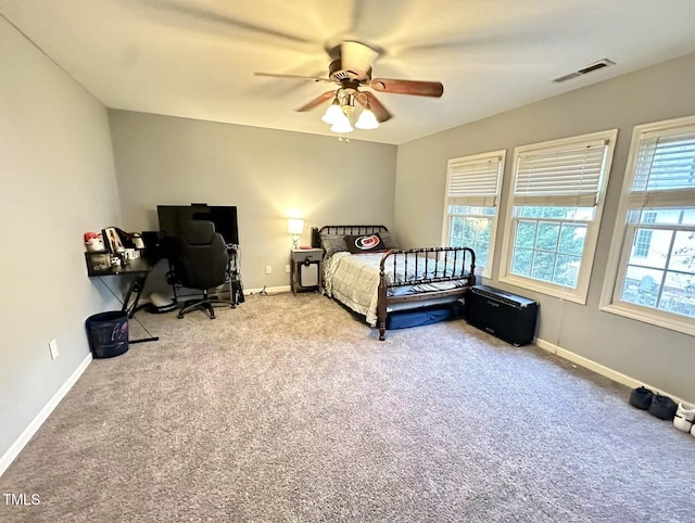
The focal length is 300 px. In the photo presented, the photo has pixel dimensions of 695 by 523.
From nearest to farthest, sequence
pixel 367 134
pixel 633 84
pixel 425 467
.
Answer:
1. pixel 425 467
2. pixel 633 84
3. pixel 367 134

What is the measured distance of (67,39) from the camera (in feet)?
6.72

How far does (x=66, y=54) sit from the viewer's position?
7.38ft

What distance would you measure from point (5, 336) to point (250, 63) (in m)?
2.38

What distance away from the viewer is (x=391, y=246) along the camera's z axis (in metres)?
5.13

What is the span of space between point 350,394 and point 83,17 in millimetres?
3020

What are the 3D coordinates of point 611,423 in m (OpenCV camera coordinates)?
(1.78, 1.09, 2.00)

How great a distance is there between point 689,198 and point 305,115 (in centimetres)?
361

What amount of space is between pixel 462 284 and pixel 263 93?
10.1ft

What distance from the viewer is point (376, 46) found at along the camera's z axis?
206 cm

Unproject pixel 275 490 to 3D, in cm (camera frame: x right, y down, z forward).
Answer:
(-36, 113, 146)

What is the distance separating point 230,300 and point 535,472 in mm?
3783

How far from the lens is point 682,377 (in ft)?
7.07

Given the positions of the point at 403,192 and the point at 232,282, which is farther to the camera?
the point at 403,192

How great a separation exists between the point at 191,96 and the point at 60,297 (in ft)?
7.36

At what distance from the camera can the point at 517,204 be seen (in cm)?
334

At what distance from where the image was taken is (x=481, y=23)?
1.80 metres

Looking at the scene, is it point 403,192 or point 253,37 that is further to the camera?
point 403,192

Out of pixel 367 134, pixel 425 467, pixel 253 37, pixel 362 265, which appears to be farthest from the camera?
pixel 367 134

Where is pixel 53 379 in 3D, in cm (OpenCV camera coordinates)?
(-204, 82, 205)

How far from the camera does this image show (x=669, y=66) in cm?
216

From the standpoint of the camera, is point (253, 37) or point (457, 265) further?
point (457, 265)

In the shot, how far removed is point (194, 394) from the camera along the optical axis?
86.3 inches
